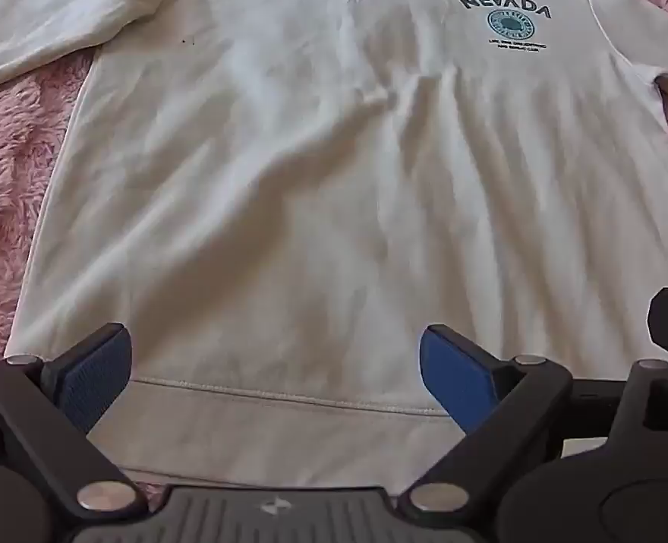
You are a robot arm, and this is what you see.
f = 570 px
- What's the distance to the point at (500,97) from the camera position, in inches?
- About 16.6 in
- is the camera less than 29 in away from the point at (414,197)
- Yes
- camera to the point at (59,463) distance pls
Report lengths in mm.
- About 66 mm
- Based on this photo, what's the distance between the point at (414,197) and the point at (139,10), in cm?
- About 27.3 cm
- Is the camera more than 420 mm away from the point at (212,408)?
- No
